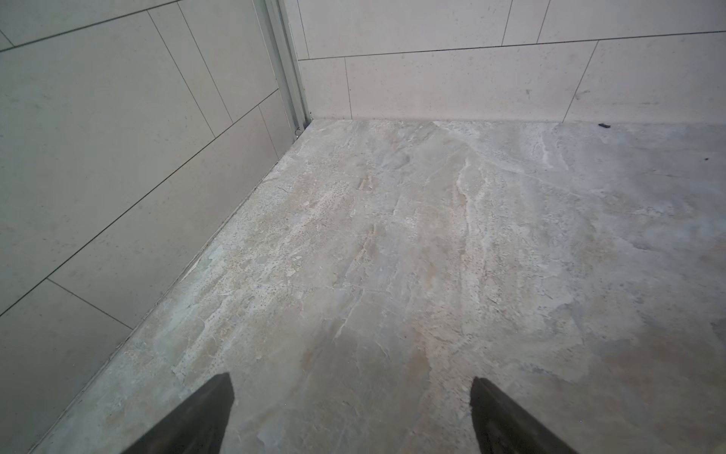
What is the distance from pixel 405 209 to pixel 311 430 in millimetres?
179

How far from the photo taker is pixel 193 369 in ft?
0.57

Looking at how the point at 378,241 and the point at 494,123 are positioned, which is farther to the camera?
the point at 494,123

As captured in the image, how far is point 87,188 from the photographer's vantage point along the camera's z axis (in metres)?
0.20

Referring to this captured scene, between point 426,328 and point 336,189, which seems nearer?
point 426,328

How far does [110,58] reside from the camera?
0.659 ft

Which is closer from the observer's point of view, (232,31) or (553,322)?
(553,322)

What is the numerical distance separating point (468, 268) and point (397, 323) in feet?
0.23

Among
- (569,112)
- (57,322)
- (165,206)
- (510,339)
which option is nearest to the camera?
(510,339)

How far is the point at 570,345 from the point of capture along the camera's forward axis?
0.493ft

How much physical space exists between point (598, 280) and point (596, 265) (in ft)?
0.04

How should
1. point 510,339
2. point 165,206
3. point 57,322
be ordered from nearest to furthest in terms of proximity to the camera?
point 510,339 < point 57,322 < point 165,206

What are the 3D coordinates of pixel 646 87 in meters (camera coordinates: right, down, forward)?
(0.342, -0.165, 0.296)

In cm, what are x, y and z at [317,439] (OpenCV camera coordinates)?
(-2.0, 10.4, 13.9)

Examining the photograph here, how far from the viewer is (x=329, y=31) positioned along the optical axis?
357 mm

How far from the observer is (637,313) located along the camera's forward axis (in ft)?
0.51

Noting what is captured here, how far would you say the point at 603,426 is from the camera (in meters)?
0.13

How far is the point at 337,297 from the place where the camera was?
0.19 m

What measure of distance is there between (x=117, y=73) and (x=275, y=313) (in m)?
0.22

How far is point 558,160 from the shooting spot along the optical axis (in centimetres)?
25.7

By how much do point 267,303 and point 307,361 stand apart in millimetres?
57

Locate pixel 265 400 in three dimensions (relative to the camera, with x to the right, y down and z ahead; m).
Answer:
(-0.055, 0.093, 0.155)

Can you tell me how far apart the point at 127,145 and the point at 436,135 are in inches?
12.74
